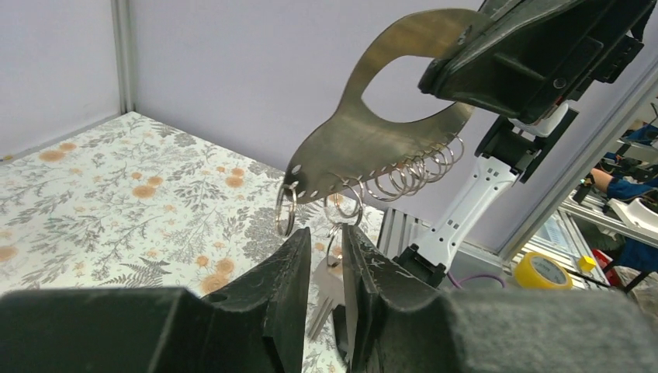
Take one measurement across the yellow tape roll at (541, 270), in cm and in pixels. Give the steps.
Actual span: about 11.1 cm
Opposite edges: (514, 269), (566, 271)
Span in pixels = sqrt((566 - 514)^2 + (271 - 269)^2) = 52 px
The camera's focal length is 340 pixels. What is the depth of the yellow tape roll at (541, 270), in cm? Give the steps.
Distance from the camera = focal length * actual span / span in pixels = 340 * 11.1 / 52 = 72.6 cm
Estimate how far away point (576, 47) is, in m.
0.17
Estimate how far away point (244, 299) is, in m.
0.07
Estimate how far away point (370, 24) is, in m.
0.64
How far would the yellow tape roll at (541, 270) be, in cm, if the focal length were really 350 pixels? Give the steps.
Distance from the camera = focal length * actual span / span in pixels = 350 * 11.1 / 52 = 74.7 cm
